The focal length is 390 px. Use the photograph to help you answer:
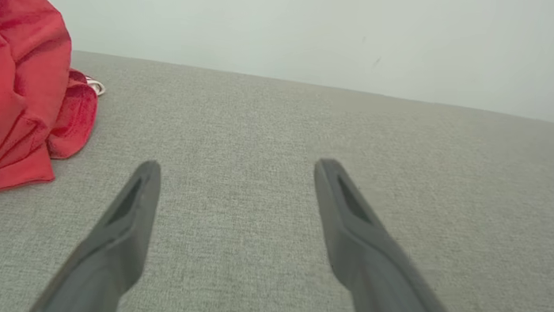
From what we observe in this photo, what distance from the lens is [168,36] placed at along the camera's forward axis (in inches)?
23.97

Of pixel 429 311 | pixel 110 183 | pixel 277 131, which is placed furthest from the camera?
pixel 277 131

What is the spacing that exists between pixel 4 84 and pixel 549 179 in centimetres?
44.9

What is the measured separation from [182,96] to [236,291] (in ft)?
0.75

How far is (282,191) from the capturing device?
0.28 meters

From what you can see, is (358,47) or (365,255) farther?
(358,47)

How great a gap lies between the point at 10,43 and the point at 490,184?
38.7cm

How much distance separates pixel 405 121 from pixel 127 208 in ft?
1.26

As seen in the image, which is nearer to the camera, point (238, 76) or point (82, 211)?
point (82, 211)

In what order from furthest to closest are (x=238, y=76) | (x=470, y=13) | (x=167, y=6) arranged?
1. (x=470, y=13)
2. (x=167, y=6)
3. (x=238, y=76)

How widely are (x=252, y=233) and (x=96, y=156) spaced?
130mm

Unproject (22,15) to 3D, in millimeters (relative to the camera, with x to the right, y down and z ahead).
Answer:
(-180, -101, 252)

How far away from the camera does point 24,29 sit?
9.88 inches

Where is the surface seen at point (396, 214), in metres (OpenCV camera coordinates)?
(0.084, 0.042, 0.284)

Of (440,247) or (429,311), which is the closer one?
(429,311)

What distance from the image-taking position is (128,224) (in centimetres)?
8.1

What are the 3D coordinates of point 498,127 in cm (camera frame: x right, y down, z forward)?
(25.3, -3.2, 47.0)

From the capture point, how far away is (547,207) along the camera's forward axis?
336 mm

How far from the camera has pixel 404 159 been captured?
34.9cm

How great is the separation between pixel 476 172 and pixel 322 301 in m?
0.22

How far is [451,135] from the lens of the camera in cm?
41.7

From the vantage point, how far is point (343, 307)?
21.7 centimetres

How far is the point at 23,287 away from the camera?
18.4 cm
